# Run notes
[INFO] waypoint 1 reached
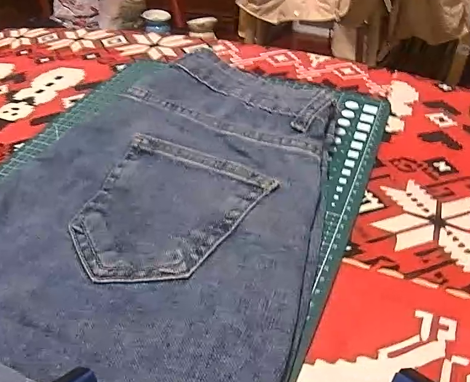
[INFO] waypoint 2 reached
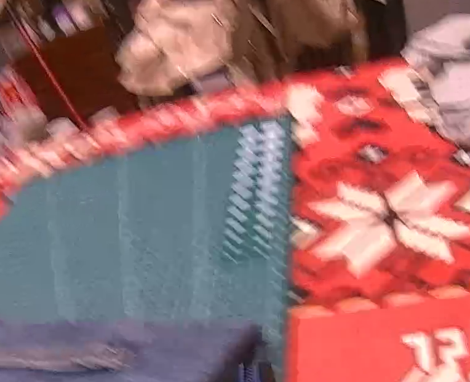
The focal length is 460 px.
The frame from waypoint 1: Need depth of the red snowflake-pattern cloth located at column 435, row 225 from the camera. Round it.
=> 12 in
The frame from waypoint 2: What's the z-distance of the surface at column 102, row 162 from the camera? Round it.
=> 17 in
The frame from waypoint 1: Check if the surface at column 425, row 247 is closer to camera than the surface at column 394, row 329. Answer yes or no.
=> no
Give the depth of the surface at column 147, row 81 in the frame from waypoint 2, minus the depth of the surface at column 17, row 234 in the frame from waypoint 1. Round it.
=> 30 in
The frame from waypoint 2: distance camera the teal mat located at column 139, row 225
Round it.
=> 13 in
